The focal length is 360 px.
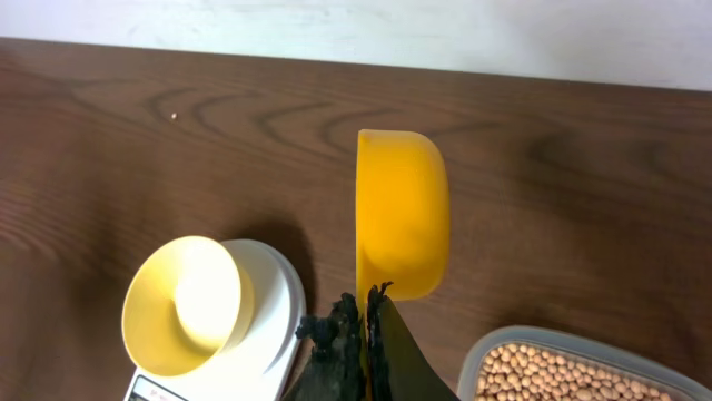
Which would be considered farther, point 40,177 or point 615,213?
point 40,177

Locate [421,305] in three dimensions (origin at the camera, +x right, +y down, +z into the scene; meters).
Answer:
(0.065, 0.101, 0.340)

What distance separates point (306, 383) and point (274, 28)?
0.476 metres

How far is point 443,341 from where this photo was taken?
325mm

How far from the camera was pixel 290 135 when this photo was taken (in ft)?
1.482

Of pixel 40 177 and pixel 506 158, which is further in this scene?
pixel 40 177

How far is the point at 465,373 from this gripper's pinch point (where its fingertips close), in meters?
0.198

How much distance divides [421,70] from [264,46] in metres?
0.219

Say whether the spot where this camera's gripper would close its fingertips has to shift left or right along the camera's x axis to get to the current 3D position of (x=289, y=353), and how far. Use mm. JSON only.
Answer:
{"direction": "left", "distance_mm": 58}

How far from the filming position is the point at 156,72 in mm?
558

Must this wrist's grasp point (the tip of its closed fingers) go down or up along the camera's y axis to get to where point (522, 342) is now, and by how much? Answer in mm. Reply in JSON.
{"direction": "down", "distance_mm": 67}

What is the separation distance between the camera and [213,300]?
341 mm

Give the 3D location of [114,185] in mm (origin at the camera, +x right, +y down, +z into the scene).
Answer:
(-327, -18, 491)

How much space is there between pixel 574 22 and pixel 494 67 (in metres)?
0.090

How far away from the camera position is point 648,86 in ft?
1.215

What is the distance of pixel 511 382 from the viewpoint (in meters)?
0.257

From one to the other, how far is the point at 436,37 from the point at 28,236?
0.594 meters

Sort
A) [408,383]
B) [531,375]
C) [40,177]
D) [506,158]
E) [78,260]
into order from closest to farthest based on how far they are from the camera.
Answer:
[408,383] < [531,375] < [506,158] < [78,260] < [40,177]

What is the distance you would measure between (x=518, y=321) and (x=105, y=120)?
2.015 feet

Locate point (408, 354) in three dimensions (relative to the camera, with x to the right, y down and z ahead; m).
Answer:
(0.011, 0.029, 0.067)

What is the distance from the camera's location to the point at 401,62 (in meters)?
0.447

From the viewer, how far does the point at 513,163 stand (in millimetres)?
372

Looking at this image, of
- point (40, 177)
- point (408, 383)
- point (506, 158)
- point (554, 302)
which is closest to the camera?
point (408, 383)

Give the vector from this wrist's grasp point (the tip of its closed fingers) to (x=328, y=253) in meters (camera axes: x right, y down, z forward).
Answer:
(-0.025, 0.023, 0.287)

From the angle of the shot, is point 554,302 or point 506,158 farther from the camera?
point 506,158

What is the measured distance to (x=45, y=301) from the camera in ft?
1.457
